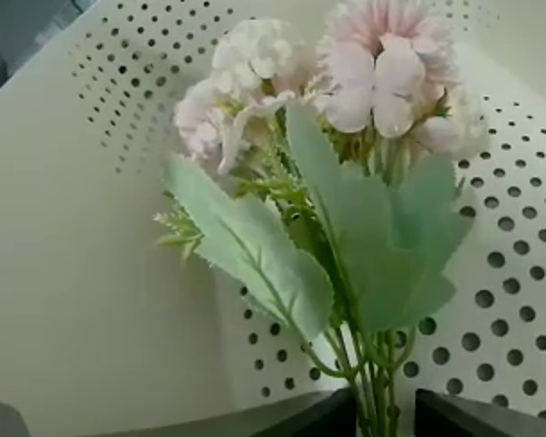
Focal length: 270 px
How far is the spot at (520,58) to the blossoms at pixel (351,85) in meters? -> 0.120
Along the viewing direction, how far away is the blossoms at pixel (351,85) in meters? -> 0.113
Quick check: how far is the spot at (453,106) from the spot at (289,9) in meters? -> 0.130
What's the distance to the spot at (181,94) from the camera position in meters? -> 0.195
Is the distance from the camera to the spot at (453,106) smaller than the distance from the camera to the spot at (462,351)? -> No.
